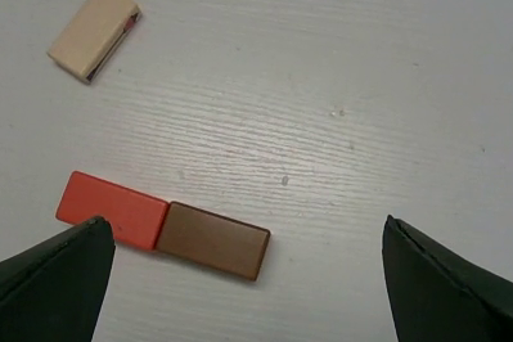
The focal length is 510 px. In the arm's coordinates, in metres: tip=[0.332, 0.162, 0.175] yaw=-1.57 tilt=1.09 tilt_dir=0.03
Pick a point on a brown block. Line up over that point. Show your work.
Brown block: pixel (220, 243)
Going straight down, the gripper lands at: (266, 252)
Gap right in the image ≈ -0.025 m
Gap up in the image ≈ 0.005 m
Image right, in the arm's axes = (cos(yaw), sin(yaw)) = (cos(-1.57), sin(-1.57)) = (0.001, -1.000)
Image up, in the arm's axes = (-sin(yaw), cos(yaw)) = (1.000, 0.001)
Move = gap right × image right + gap up × image up = -0.025 × (0.001, -1.000) + 0.005 × (1.000, 0.001) = (0.005, 0.025) m
New position = tip + move = (0.332, 0.162) + (0.005, 0.025) = (0.337, 0.187) m
Length of the move = √(0.005² + 0.025²) = 0.025 m
Lined up before moving (within 0.02 m)? 0.025 ≥ 0.02, so no
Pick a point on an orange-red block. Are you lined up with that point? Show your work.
Orange-red block: pixel (134, 212)
Going straight down, the gripper lands at: (266, 252)
Gap right in the image ≈ -0.074 m
Gap up in the image ≈ 0.021 m
Image right, in the arm's axes = (cos(yaw), sin(yaw)) = (cos(-1.57), sin(-1.57)) = (0.001, -1.000)
Image up, in the arm's axes = (-sin(yaw), cos(yaw)) = (1.000, 0.001)
Move = gap right × image right + gap up × image up = -0.074 × (0.001, -1.000) + 0.021 × (1.000, 0.001) = (0.021, 0.074) m
New position = tip + move = (0.332, 0.162) + (0.021, 0.074) = (0.353, 0.236) m
Length of the move = √(0.021² + 0.074²) = 0.077 m
Lined up (within 0.02 m)? 0.077 ≥ 0.02, so no
